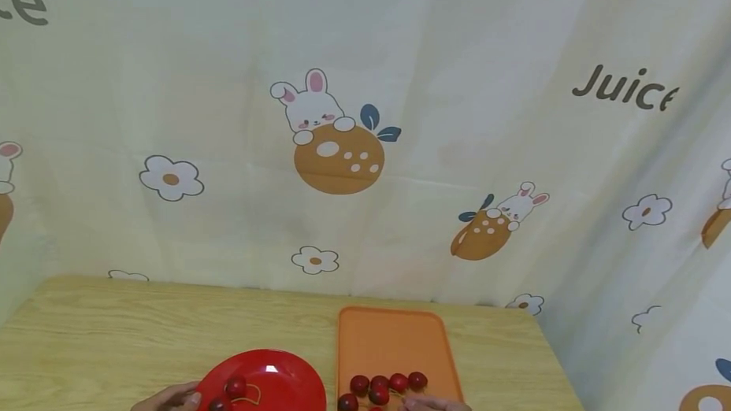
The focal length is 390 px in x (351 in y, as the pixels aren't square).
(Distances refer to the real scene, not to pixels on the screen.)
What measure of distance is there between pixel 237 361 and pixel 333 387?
16.4 cm

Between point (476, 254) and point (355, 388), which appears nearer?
point (355, 388)

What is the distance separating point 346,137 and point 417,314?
46.3 cm

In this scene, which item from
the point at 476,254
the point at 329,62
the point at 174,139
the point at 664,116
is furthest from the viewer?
the point at 476,254

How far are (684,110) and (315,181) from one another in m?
0.60

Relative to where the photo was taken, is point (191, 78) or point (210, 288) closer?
point (191, 78)

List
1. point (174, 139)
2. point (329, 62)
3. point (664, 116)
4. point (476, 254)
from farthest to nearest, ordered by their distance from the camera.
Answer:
point (476, 254)
point (664, 116)
point (174, 139)
point (329, 62)

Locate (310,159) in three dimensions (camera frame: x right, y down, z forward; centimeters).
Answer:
(-8.0, -7.4, 56.9)

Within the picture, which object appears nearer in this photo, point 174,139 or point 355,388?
point 174,139

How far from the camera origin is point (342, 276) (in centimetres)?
77.1

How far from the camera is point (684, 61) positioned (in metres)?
0.57

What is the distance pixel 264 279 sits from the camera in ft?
2.53

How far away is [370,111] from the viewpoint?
530 millimetres

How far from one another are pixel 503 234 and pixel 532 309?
29.1 centimetres

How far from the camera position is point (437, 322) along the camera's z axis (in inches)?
31.21

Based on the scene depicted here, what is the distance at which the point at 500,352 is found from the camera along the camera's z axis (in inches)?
29.56

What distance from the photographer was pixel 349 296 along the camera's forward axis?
2.721 feet

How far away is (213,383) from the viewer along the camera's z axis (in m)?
0.57

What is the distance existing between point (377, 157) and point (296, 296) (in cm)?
40.2

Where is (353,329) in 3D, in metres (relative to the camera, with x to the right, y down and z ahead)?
(-0.024, 0.266, 0.737)

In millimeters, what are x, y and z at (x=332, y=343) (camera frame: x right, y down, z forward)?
(-61, 282, 703)

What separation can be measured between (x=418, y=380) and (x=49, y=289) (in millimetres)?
685

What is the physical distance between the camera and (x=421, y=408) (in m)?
0.56
